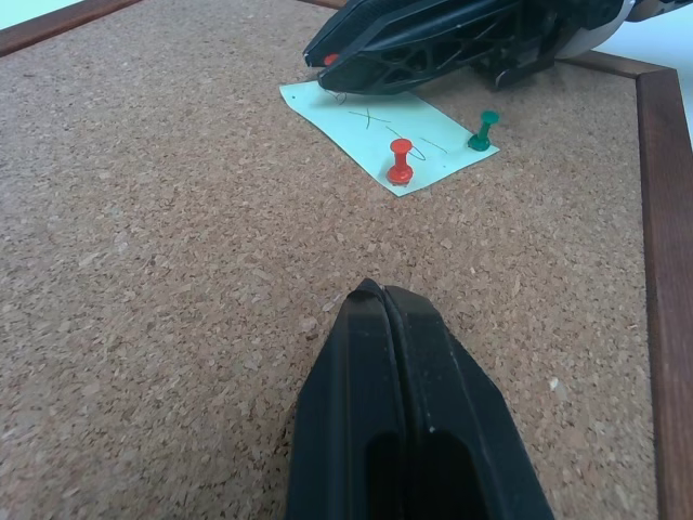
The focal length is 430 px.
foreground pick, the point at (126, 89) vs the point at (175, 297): The point at (175, 297).
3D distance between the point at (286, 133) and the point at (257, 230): 51 millimeters.
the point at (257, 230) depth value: 123 millimeters.
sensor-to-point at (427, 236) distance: 126 millimeters.
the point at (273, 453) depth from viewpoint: 84 millimeters.
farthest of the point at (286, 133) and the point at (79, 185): The point at (286, 133).
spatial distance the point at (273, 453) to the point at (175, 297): 46 millimeters.
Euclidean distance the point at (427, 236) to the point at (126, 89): 136 millimeters.
